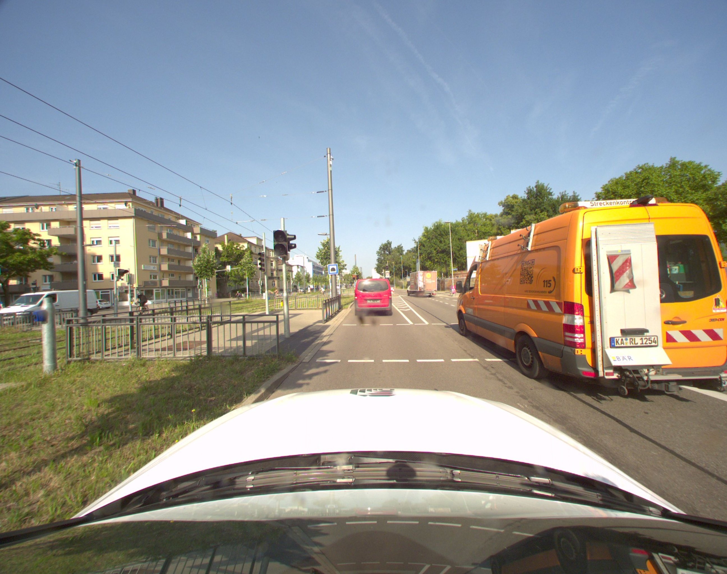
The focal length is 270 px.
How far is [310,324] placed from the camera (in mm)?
10807

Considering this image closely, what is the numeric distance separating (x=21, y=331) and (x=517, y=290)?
20.1 meters

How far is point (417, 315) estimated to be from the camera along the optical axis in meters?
13.5

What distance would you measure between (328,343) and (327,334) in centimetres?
131

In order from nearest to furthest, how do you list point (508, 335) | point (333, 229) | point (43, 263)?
point (508, 335) → point (333, 229) → point (43, 263)

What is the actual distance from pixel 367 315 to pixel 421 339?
623cm

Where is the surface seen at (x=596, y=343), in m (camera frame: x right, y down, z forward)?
(2.74, 0.69, 3.27)

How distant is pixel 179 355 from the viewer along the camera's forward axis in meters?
5.64

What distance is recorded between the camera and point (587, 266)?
3.34 m

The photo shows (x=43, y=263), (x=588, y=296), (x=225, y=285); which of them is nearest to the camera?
(x=588, y=296)

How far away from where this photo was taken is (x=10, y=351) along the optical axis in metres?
7.79

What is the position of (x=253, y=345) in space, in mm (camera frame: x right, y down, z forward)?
(-2952, 1528, 7001)

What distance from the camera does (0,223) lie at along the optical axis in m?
27.8

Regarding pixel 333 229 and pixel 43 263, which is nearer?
pixel 333 229

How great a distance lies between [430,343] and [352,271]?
49560 mm

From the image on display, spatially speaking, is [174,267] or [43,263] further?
[174,267]

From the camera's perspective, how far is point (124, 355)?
5.69 meters

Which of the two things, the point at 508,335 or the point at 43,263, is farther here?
the point at 43,263

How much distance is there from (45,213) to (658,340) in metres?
67.6

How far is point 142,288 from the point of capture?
1745 inches

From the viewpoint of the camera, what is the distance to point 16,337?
403 inches

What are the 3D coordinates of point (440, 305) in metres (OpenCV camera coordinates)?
(4.98, 1.35, 18.77)

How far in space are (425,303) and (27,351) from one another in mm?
18988
